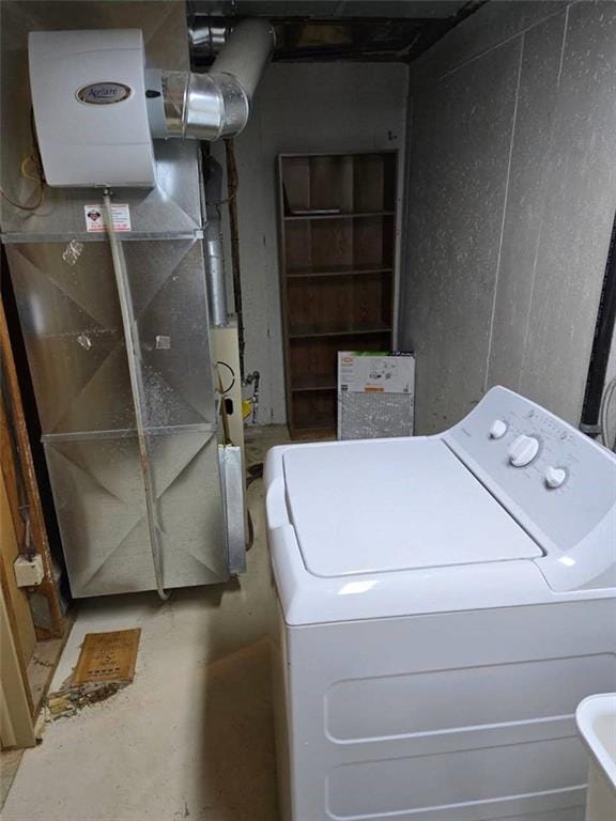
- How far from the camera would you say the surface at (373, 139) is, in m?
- 3.48 metres
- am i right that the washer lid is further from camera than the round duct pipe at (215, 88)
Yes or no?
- no
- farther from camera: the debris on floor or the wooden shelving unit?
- the wooden shelving unit
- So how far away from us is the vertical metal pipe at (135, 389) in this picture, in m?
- 2.09 metres
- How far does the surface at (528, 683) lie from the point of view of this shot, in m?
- 1.36 metres
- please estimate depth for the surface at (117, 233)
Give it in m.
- 1.96 metres
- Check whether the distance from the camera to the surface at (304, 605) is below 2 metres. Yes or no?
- yes
